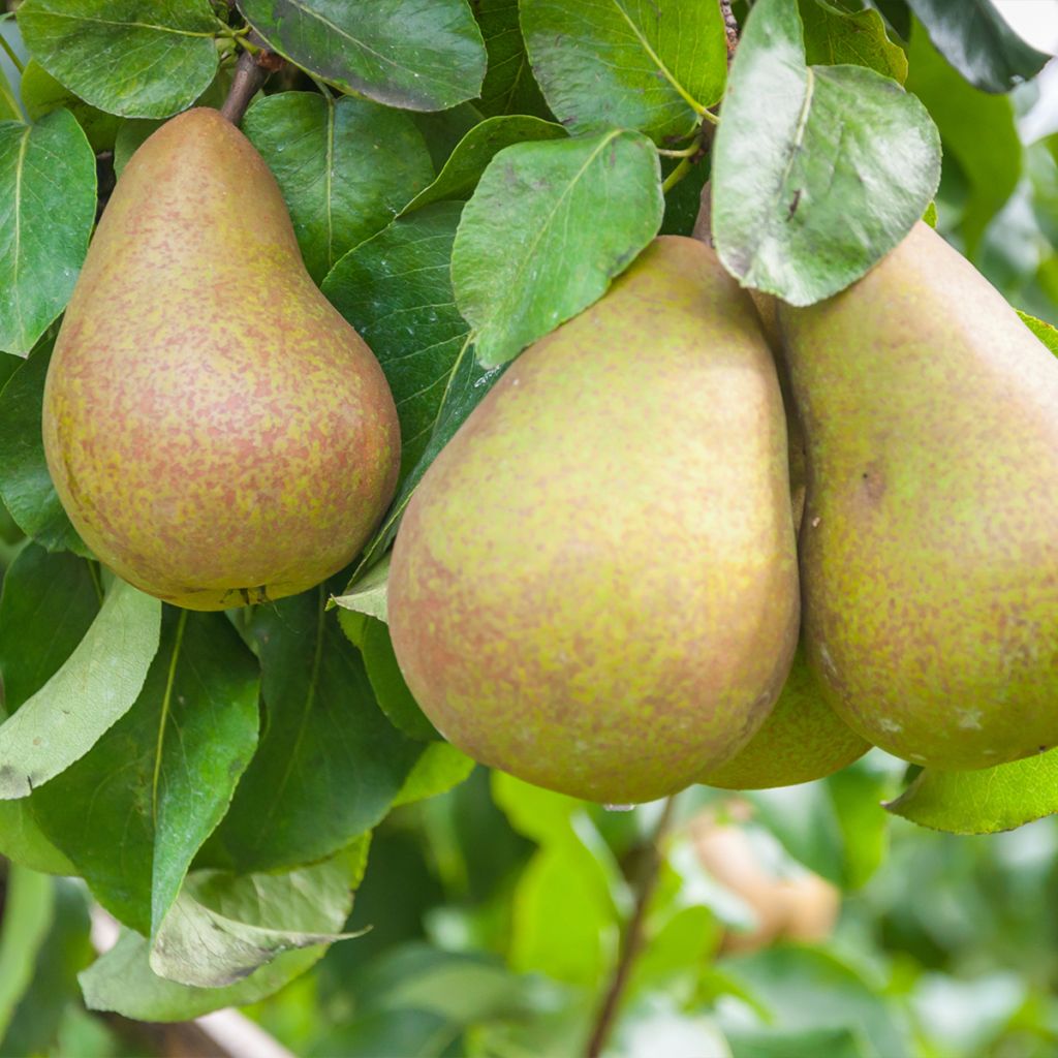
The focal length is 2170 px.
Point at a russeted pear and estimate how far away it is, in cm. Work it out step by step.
Pixel: (609, 546)
Endpoints: (540, 783), (697, 241)
Apparent size = √((697 − 540)² + (783 − 241)²) = 564 px
Real size ≈ 9.1 cm
Depth = focal length × real size ÷ apparent size = 2170 × 9.1 ÷ 564 = 35.0 cm
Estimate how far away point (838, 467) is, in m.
0.369
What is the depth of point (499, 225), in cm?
37.5
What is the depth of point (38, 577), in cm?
46.8
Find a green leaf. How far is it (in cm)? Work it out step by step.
Pixel: (160, 772)
Endpoints: (99, 901), (229, 625)
Apparent size = √((229 − 99)² + (901 − 625)²) = 305 px
Real size ≈ 6.4 cm
Depth = focal length × real size ÷ apparent size = 2170 × 6.4 ÷ 305 = 45.5 cm
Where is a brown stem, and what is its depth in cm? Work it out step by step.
Pixel: (249, 79)
Endpoints: (227, 119), (267, 44)
Apparent size = √((267 − 227)² + (119 − 44)²) = 85 px
Real size ≈ 1.6 cm
Depth = focal length × real size ÷ apparent size = 2170 × 1.6 ÷ 85 = 40.8 cm
